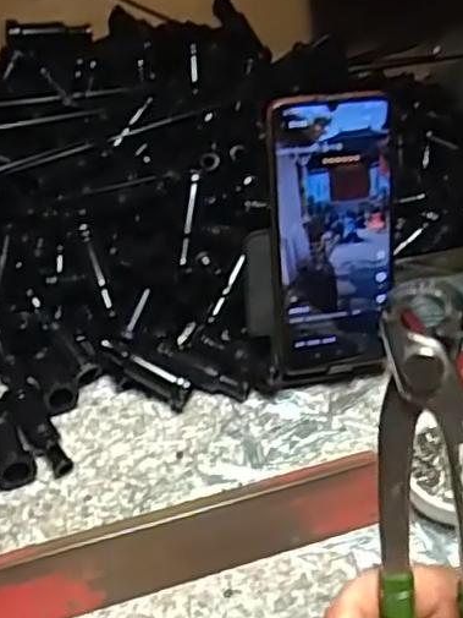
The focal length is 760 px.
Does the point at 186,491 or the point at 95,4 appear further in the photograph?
the point at 95,4

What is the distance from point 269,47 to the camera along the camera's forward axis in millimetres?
704

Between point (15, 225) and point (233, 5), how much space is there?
11.42 inches

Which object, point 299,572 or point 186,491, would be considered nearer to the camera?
point 299,572

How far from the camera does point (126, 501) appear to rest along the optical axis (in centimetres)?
43.7

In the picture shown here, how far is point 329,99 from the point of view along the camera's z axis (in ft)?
1.499

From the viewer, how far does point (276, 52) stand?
0.704 m

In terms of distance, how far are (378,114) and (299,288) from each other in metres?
0.112

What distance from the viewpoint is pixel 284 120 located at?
0.452 metres

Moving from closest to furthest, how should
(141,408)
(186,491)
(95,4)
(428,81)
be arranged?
(186,491), (141,408), (95,4), (428,81)

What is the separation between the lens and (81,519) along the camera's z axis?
16.85 inches

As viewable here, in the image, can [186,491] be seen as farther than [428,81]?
No

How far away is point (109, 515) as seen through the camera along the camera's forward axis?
1.411ft

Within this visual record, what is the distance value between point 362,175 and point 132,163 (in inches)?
7.32

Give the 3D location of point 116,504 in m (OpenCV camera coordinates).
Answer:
(-0.067, 0.114, 0.436)

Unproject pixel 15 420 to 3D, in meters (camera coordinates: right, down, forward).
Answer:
(-0.134, 0.069, 0.469)

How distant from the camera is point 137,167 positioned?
57.1 centimetres

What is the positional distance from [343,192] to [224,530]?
214 millimetres

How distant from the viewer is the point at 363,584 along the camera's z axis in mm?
264

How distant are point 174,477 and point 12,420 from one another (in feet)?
0.353

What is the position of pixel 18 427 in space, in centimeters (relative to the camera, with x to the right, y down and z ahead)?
(-13.1, 7.3, 46.5)

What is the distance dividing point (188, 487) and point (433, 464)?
0.146 m

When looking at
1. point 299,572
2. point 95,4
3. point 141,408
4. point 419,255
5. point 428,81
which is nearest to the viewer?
point 299,572
